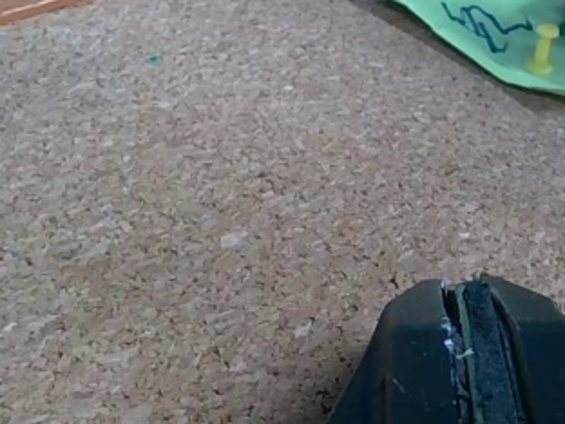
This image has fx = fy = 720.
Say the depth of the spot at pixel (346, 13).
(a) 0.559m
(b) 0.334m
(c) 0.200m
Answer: c
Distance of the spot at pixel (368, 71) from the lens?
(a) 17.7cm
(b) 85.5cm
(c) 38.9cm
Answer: a
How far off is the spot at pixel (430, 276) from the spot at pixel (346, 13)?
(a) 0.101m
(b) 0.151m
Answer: a
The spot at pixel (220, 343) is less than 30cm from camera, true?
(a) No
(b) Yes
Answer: b
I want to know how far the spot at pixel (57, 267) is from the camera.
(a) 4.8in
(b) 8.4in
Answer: a
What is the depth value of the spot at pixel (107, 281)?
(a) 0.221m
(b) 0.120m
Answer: b
